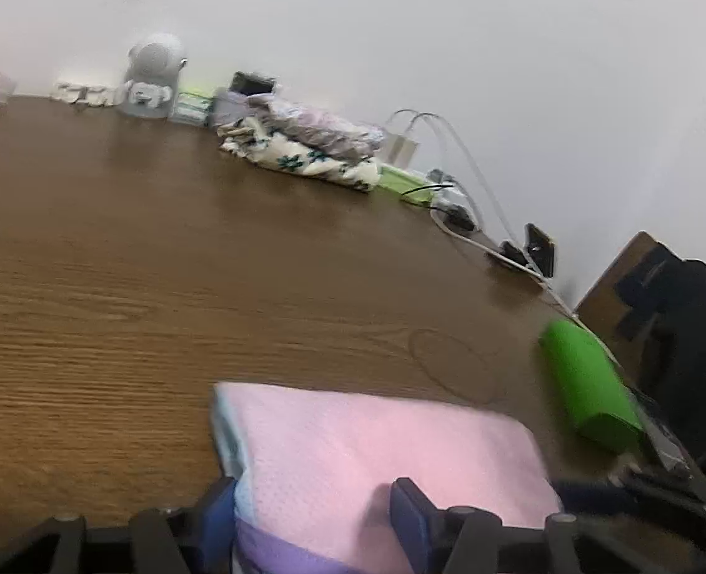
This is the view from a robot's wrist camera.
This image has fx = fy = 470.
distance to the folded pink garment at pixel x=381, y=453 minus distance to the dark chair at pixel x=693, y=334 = -523 millimeters
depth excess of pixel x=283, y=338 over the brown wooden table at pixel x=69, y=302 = 51 millimeters
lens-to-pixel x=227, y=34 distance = 644 millimeters
